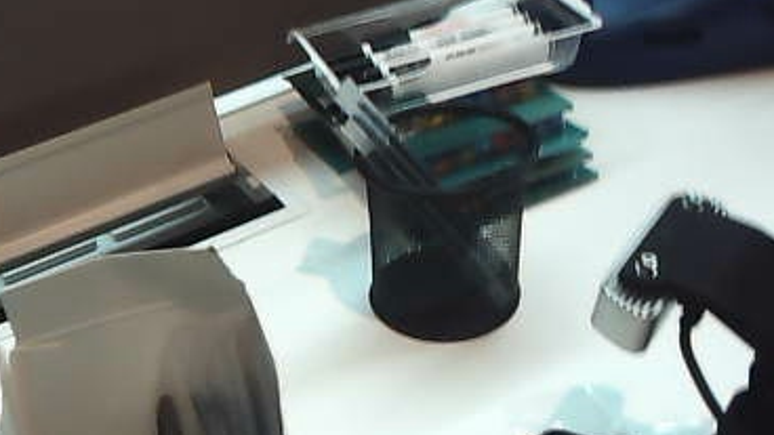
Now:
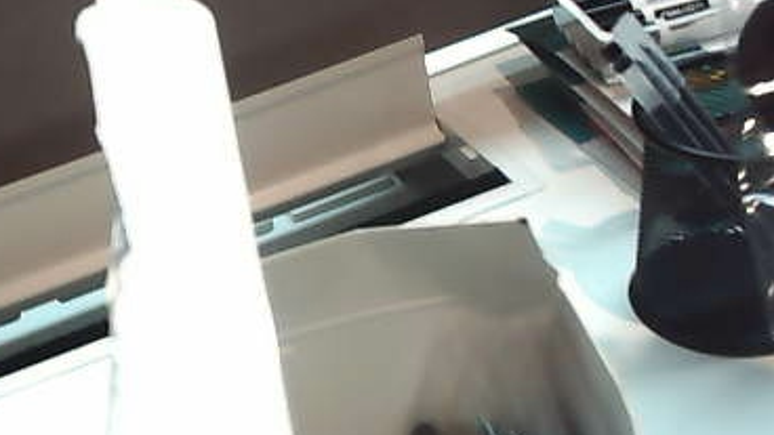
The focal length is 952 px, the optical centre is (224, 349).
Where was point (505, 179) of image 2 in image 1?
[280, 204]
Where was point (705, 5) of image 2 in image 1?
[428, 63]
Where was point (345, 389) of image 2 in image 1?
[105, 373]
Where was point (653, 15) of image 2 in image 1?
[387, 72]
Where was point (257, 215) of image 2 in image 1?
[71, 238]
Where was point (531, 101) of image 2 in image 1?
[304, 138]
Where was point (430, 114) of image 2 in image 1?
[222, 148]
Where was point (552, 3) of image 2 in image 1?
[310, 60]
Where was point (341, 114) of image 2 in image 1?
[144, 150]
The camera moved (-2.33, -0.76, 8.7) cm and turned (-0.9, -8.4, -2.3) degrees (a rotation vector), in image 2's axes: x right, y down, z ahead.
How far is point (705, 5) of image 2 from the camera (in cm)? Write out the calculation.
Same point in image 1: (428, 63)
Lens distortion: small
With the camera's turn undone = (428, 63) rotated by (0.9, 8.4, 2.3) degrees = (594, 45)
Parallax in x = 594 − 705 = -111 px
Pixels from centre = 594 − 224 = 370 px
Depth = (focal length × move right − pixels from centre × move ahead) / parallax = (952 × (-2.33) − 370 × 8.7) / (-111) = (-2218.16 − 3219) / (-111) = -5437.16 / (-111) = 49.0 cm
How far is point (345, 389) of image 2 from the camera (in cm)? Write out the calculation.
Same point in image 1: (105, 373)
Lens distortion: small
With the camera's turn undone = (105, 373) rotated by (0.9, 8.4, 2.3) degrees = (245, 356)
Parallax in x = 245 − 345 = -100 px
Pixels from centre = 245 − 224 = 21 px
Depth = (focal length × move right − pixels from centre × move ahead) / parallax = (952 × (-2.33) − 21 × 8.7) / (-100) = (-2218.16 − 182.7) / (-100) = -2400.86 / (-100) = 24.0 cm
